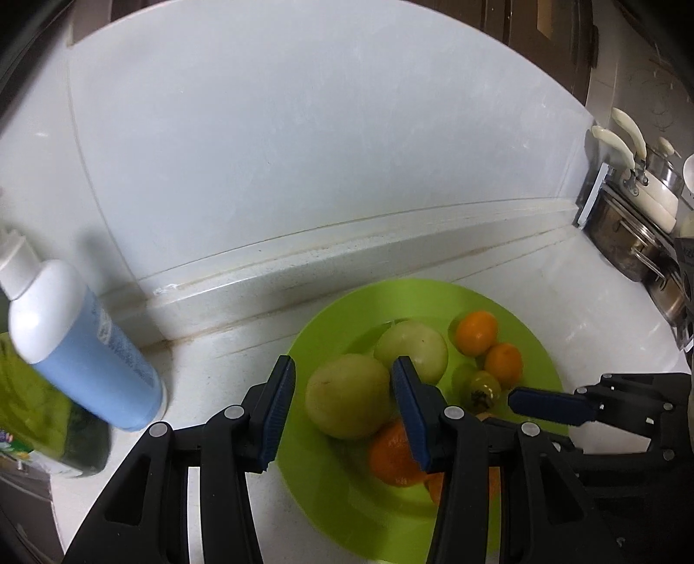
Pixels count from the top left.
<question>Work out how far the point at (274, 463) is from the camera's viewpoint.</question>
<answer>The range from the camera to the point at (274, 463) is 0.143 m.</answer>
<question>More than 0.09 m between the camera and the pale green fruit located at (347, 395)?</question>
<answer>Yes</answer>
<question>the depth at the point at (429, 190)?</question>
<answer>From where the picture was taken, the point at (429, 190) is about 0.225 m away.</answer>
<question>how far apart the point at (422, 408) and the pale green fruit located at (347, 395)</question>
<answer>The straight-line distance between the point at (422, 408) and the pale green fruit located at (347, 395) is 0.053 m.</answer>
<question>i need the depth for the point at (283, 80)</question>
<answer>The point at (283, 80) appears at a camera distance of 0.116 m.</answer>
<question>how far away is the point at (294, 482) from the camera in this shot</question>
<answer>The point at (294, 482) sits 0.120 m from the camera.</answer>
